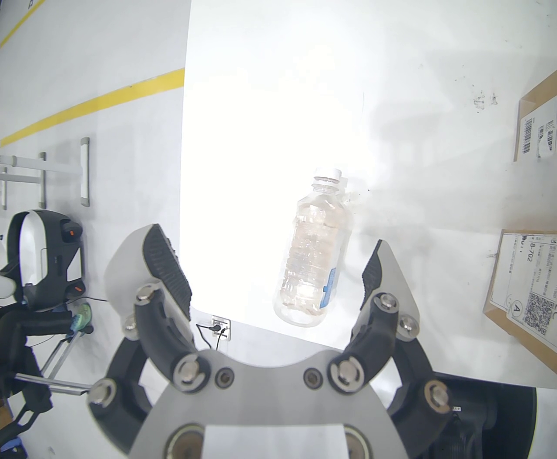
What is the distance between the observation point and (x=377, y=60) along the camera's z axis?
0.236 metres

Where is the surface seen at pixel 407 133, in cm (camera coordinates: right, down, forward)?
(15.7, -11.3, 23.2)

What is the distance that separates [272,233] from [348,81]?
0.217 m

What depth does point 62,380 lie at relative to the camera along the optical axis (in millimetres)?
1768

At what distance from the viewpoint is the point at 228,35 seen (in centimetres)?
30.3

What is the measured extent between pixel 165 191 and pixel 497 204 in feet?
4.204

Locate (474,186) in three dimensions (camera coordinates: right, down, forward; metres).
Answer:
(0.221, -0.049, 0.212)

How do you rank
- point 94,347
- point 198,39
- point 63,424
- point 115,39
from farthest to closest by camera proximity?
point 63,424, point 94,347, point 115,39, point 198,39

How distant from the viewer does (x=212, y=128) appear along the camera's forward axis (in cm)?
32.4

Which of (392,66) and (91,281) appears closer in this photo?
(392,66)

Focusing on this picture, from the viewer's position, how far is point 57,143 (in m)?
1.527

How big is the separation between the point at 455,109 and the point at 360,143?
0.105m

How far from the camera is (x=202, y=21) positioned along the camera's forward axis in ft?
1.042

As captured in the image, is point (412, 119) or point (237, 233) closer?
point (412, 119)

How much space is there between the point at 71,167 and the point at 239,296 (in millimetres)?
1731

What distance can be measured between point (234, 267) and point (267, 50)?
0.321 meters

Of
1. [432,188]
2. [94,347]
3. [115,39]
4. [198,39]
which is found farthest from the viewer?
[94,347]

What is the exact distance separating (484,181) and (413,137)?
0.291 ft

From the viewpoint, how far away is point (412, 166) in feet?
0.763

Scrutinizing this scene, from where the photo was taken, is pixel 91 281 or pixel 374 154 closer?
pixel 374 154

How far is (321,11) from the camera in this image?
0.831ft

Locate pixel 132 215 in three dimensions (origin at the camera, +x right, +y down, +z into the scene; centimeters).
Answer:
(-85.4, -9.7, 126.2)

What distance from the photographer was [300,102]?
0.895 ft
